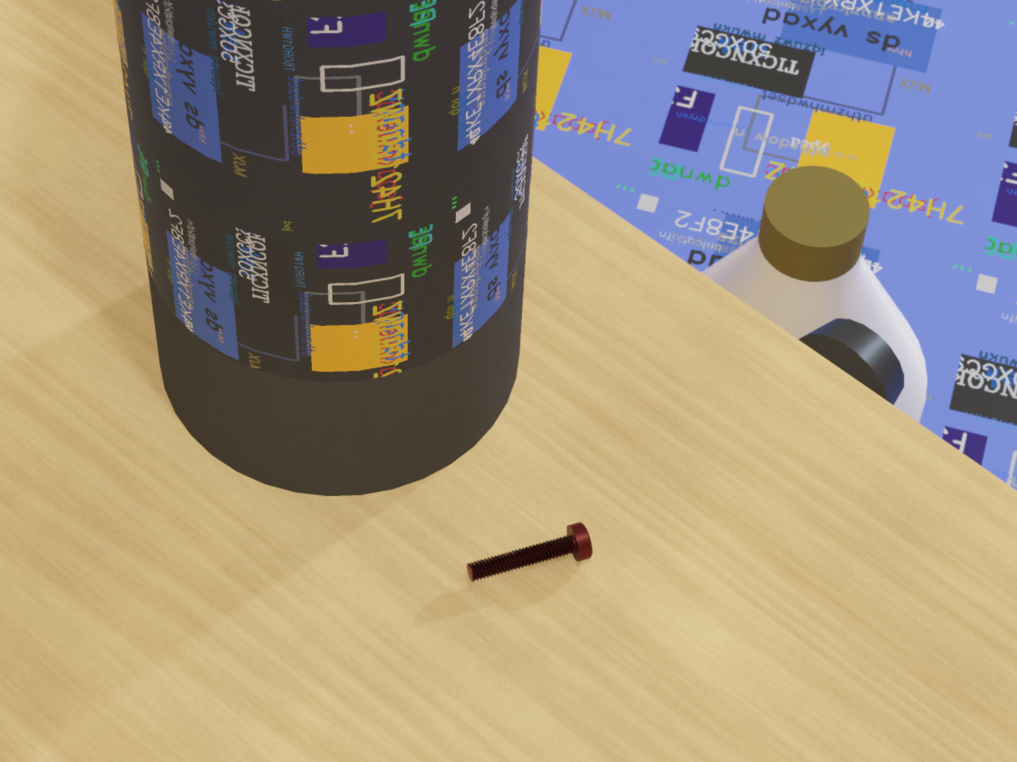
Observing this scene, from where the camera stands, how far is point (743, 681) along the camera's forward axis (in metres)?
0.511

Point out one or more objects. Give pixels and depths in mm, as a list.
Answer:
- bolt (536, 554): 521 mm

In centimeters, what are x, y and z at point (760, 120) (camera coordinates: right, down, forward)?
(11.3, -11.7, 117.8)

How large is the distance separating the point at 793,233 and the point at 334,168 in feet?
1.015

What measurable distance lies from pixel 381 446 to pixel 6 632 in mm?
82

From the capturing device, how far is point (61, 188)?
0.578 m

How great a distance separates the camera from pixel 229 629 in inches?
20.25

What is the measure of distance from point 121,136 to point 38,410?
0.076 meters

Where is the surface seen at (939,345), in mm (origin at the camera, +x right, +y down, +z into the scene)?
(182, -15, 1107)

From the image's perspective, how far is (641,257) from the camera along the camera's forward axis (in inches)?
22.52

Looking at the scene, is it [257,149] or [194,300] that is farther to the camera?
[194,300]

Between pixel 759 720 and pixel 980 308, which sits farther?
pixel 980 308

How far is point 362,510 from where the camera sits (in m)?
0.531

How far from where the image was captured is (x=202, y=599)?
0.518 m

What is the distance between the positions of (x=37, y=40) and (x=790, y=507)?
8.15 inches

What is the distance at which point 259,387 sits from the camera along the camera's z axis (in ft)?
1.662

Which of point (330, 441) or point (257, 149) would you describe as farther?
point (330, 441)

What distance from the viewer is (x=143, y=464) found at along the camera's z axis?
0.536m
